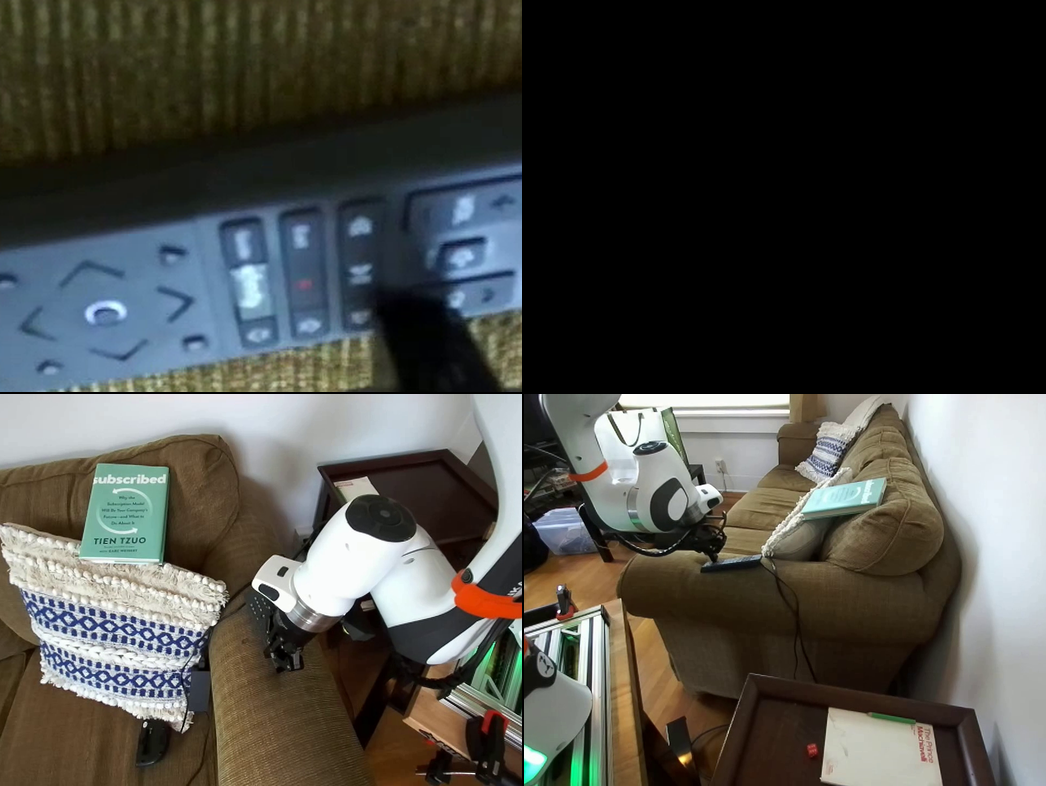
Question: From the camera, how far is the spot at pixel (177, 226)?
Options: 0.141 m | 0.073 m
Answer: 0.141 m

Question: From the camera, how far is the grey remote control at (62, 297)?
Options: 0.101 m | 0.148 m
Answer: 0.148 m

Question: From the camera, how far is the spot at pixel (383, 275)?
Options: 0.091 m | 0.155 m
Answer: 0.155 m

Question: From the camera, how far is the spot at pixel (424, 40)?
Options: 0.675 m | 0.069 m | 0.147 m | 0.315 m
Answer: 0.147 m

Question: From the camera, how far is the spot at pixel (351, 42)?
Options: 0.297 m | 0.601 m | 0.073 m | 0.147 m
Answer: 0.147 m

Question: From the camera, how far is the spot at pixel (110, 340)?
Options: 0.322 m | 0.665 m | 0.156 m
Answer: 0.156 m

Question: Give me the range from the camera to the spot at pixel (8, 376).
Options: 0.035 m | 0.159 m | 0.075 m
Answer: 0.159 m

